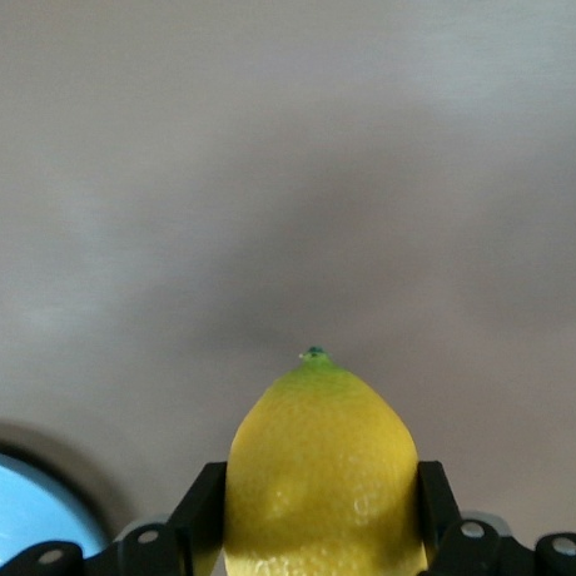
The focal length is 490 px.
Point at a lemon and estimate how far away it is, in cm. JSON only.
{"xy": [323, 529], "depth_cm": 11.4}
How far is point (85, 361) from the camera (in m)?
0.318
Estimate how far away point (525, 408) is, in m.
0.304
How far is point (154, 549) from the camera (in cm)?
10.6
